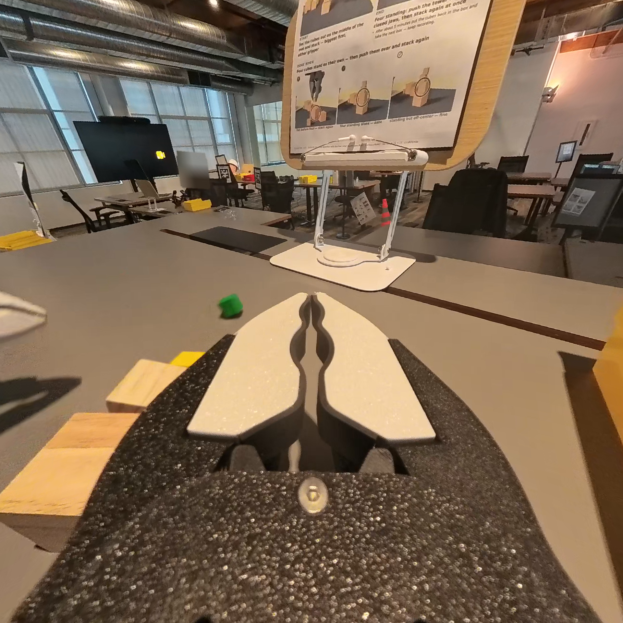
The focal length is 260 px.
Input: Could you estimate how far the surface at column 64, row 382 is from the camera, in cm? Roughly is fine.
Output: 25 cm
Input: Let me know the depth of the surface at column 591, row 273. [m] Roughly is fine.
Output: 1.26 m
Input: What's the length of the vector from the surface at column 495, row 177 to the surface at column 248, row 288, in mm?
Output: 3223 mm
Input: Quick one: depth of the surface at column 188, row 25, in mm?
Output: 4003 mm
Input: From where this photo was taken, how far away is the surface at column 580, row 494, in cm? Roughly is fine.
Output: 15 cm
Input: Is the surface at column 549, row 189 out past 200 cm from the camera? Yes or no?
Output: Yes
